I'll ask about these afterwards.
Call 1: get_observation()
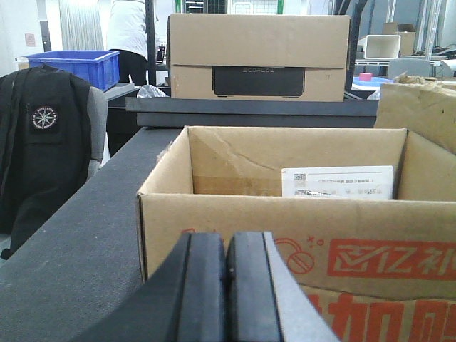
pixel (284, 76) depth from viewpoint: 93.8cm
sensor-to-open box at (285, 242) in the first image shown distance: 21.9cm
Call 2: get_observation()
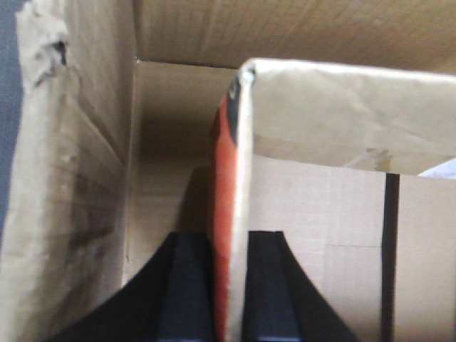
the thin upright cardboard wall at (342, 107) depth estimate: 10.5cm
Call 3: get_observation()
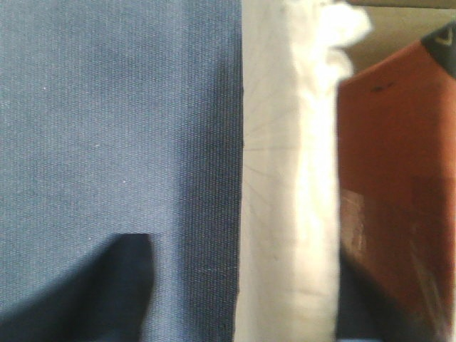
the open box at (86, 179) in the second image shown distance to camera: 9.6cm
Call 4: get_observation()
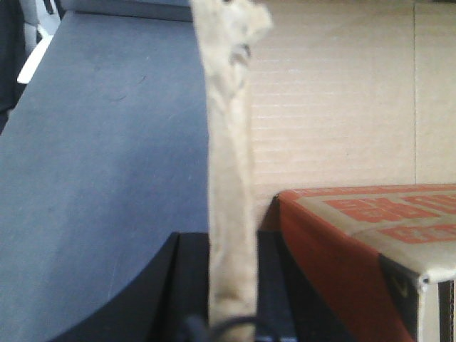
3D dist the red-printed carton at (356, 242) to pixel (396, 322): 3.1cm
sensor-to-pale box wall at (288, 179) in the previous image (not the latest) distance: 7.4cm
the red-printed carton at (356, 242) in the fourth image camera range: 14.4cm
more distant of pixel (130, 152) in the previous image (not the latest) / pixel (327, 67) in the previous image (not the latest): pixel (130, 152) in the previous image (not the latest)
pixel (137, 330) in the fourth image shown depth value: 6.3cm
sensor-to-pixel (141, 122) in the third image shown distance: 24.2cm
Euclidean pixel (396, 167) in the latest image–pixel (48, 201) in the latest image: 48.4cm
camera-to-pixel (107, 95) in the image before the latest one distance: 24.4cm
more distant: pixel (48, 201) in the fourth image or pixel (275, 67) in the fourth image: pixel (48, 201) in the fourth image
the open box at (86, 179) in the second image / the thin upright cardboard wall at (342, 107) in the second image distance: 7.6cm
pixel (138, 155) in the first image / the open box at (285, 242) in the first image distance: 57.4cm
